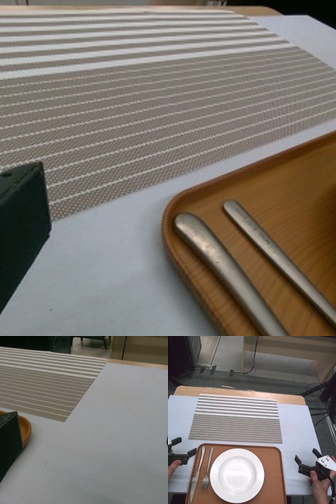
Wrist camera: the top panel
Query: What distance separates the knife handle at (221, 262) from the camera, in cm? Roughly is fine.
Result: 16 cm.
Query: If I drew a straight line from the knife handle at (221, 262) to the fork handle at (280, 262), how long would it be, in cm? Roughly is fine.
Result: 4 cm.
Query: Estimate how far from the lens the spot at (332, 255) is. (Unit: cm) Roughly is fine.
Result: 19 cm.
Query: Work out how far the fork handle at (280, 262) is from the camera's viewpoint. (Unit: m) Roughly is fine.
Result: 0.18 m.
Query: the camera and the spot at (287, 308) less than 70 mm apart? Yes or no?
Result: No.
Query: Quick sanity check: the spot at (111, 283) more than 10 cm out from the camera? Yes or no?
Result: Yes.
